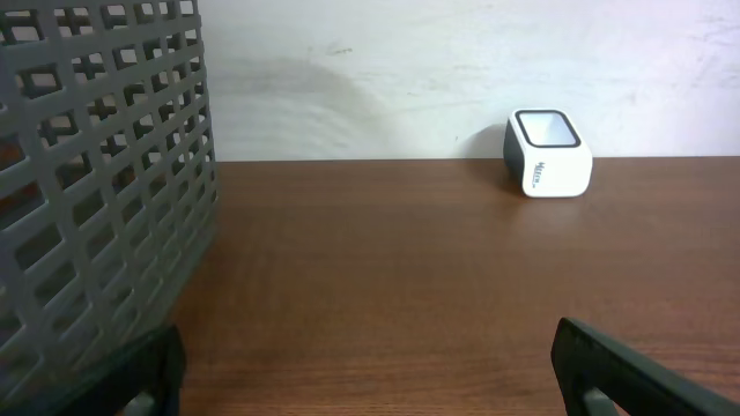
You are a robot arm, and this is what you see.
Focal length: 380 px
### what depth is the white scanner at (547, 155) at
It's 489 millimeters away.

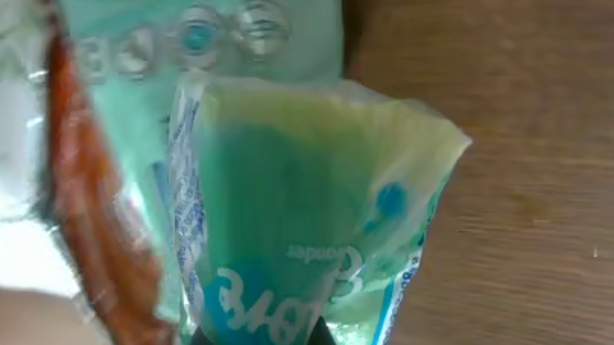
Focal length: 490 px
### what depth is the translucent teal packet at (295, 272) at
It's 70 millimeters away.

